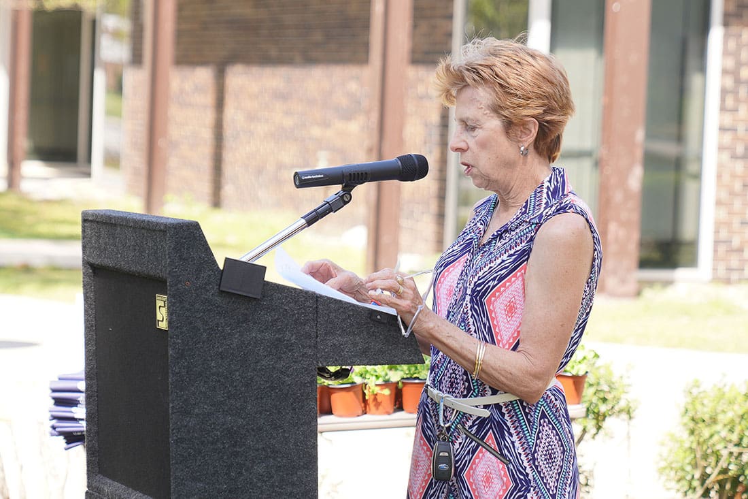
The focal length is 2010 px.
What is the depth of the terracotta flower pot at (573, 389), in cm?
812.1
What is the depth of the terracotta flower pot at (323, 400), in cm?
757.6
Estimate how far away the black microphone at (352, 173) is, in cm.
454.0
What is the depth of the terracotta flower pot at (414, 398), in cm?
771.0
